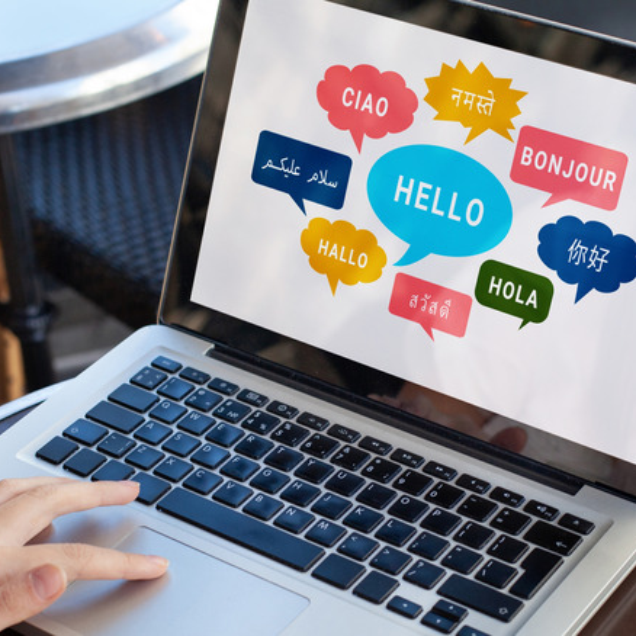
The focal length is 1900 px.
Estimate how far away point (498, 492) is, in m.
0.965
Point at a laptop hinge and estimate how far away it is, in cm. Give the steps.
Position in the image: (402, 420)
Edges: (208, 350), (594, 484)
Apparent span = √((594 - 208)² + (484 - 350)²) = 409 px
True span ≈ 21.8 cm
Distance = focal length × true span / apparent span = 1900 × 21.8 / 409 = 101.3 cm
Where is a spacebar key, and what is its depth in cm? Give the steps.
Position in the image: (241, 529)
Edges: (161, 498), (317, 559)
Apparent span = √((317 - 161)² + (559 - 498)²) = 168 px
True span ≈ 8.3 cm
Distance = focal length × true span / apparent span = 1900 × 8.3 / 168 = 93.9 cm
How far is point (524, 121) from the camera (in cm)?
96.0
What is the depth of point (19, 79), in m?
1.289
